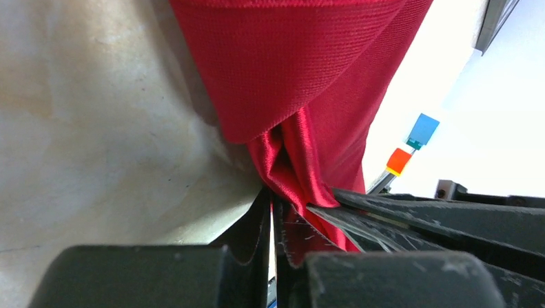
which of the spot at pixel x=149, y=169 and the spot at pixel x=398, y=88 does the camera see from farther away
Of the spot at pixel x=149, y=169 and the spot at pixel x=398, y=88, the camera is farther from the spot at pixel x=398, y=88.

For my depth test, please say which of the spot at pixel x=215, y=149 and the spot at pixel x=517, y=180 is the farther object.
Of the spot at pixel x=215, y=149 and the spot at pixel x=517, y=180, the one farther from the camera is the spot at pixel x=517, y=180.

What's the distance between the spot at pixel x=517, y=180 and the spot at pixel x=149, y=169? (Unit: metres) No need to be exact.
Measured in 3D, the distance from the spot at pixel x=517, y=180 to the spot at pixel x=149, y=169 is 0.82 m.

How far does the spot at pixel x=395, y=40 lie from the point of view of this shot? (Unit: metres) No need to be exact.
Seen from the camera, the spot at pixel x=395, y=40 lies at a depth of 0.10 m.

